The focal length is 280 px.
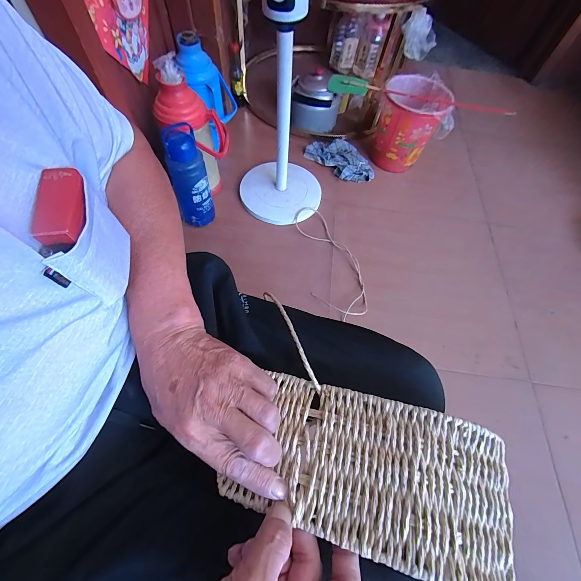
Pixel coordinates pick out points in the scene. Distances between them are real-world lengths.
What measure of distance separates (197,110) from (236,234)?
0.37m

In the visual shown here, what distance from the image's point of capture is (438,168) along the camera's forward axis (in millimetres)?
1160

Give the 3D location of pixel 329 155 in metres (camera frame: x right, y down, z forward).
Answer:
(0.161, -0.552, 1.167)

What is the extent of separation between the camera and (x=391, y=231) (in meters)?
1.04

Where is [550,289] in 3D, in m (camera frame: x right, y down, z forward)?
(0.894, -0.003, 0.979)

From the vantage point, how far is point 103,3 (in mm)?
644

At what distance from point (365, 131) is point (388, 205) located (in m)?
0.41

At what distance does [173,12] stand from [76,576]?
128.4cm

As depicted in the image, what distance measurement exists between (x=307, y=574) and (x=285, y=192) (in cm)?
100.3

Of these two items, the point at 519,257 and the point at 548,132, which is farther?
the point at 548,132

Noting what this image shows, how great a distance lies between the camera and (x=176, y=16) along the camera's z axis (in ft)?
2.91

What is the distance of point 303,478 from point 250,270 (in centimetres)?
73.9

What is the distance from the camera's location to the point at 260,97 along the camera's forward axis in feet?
4.22

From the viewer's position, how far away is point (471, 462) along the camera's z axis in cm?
24.4

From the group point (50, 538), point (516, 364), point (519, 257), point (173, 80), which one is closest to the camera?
point (50, 538)

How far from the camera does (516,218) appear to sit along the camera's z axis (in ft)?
3.66

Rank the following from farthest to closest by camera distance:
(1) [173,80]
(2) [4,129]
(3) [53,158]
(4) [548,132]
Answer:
(4) [548,132] > (1) [173,80] > (3) [53,158] > (2) [4,129]

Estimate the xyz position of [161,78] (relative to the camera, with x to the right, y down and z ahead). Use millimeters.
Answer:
(-336, -552, 739)

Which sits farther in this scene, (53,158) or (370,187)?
(370,187)

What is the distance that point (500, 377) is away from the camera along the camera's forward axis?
0.82 meters

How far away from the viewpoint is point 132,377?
27.4 cm

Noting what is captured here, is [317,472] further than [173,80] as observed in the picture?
No

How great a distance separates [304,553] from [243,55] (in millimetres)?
1560
